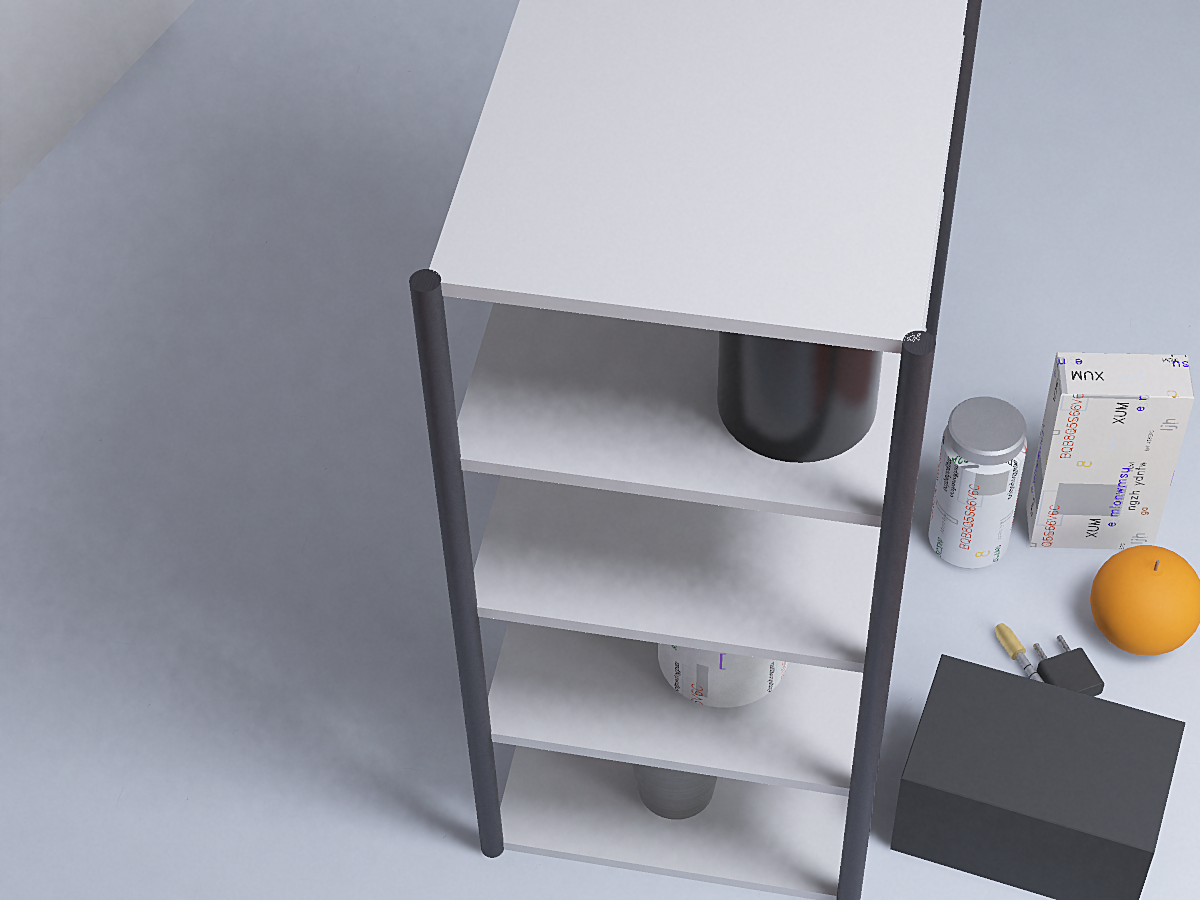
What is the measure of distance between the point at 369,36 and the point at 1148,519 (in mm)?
875

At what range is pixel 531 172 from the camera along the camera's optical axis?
1165 millimetres

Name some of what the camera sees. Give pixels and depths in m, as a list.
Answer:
- charger (1069, 670): 1.610 m

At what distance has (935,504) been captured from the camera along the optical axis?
5.457 feet

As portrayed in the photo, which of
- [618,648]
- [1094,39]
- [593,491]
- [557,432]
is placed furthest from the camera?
[1094,39]

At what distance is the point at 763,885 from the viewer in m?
1.514

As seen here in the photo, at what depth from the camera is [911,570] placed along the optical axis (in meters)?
1.690

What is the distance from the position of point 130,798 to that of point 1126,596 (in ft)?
2.349

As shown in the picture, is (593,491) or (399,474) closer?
(593,491)

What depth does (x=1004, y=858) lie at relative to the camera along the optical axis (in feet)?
4.904

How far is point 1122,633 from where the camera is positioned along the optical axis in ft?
5.240

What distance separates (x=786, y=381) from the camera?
1165 millimetres

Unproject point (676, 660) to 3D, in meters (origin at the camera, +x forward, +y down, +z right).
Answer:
(1.417, 0.133, 0.048)

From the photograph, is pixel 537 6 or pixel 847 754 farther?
pixel 847 754

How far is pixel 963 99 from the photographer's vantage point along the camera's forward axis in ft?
4.850

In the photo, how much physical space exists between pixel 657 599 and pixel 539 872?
11.69 inches

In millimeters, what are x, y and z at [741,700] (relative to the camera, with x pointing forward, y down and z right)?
(1429, 159, 90)

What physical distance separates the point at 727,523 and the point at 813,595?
0.073 metres
